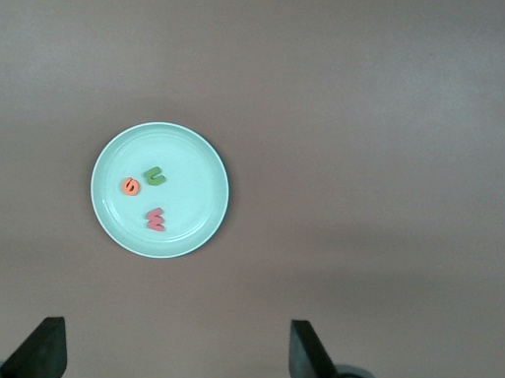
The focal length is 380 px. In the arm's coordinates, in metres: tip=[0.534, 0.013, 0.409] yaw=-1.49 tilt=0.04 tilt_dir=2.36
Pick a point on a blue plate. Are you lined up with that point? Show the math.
Blue plate: pixel (194, 192)
Spot straight below the gripper: (204, 190)
Offset right in the image ≈ -0.014 m
Offset up in the image ≈ -0.002 m
Image right, in the arm's axes = (cos(yaw), sin(yaw)) = (cos(-1.49), sin(-1.49)) = (0.081, -0.997)
Image up, in the arm's axes = (-sin(yaw), cos(yaw)) = (0.997, 0.081)
Move = offset right × image right + offset up × image up = -0.014 × (0.081, -0.997) + (-0.002) × (0.997, 0.081) = (-0.003, 0.014) m
New position = tip + move = (0.534, 0.013) + (-0.003, 0.014) = (0.531, 0.027) m
Distance to move = √((-0.003)² + 0.014²) = 0.014 m
Lined up (within 0.02 m)? 0.014 < 0.02, so yes
